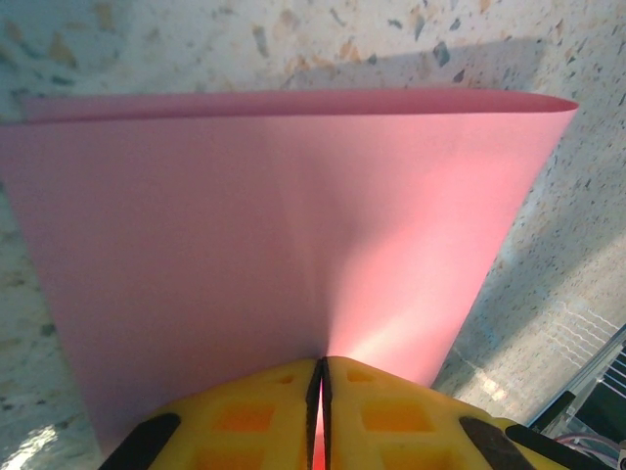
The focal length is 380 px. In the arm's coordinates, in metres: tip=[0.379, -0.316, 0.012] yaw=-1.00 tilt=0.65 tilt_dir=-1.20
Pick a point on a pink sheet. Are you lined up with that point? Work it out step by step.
Pink sheet: at (218, 240)
Going straight down, the gripper lands at: (318, 374)
Offset right in the picture ≈ -0.018 m
Offset up in the picture ≈ 0.047 m
Picture right, in the arm's axes = (cos(yaw), sin(yaw)) = (cos(-1.00), sin(-1.00)) = (0.540, -0.841)
Picture up, in the arm's axes = (-sin(yaw), cos(yaw)) = (0.841, 0.540)
Move = offset right · picture right + offset up · picture up = -0.018 · (0.540, -0.841) + 0.047 · (0.841, 0.540) = (0.030, 0.041) m
Goal = tip + move = (0.379, -0.316) + (0.030, 0.041) = (0.409, -0.275) m
Distance to move = √(0.030² + 0.041²) = 0.051 m
Lined up (within 0.02 m)? 0.051 ≥ 0.02, so no
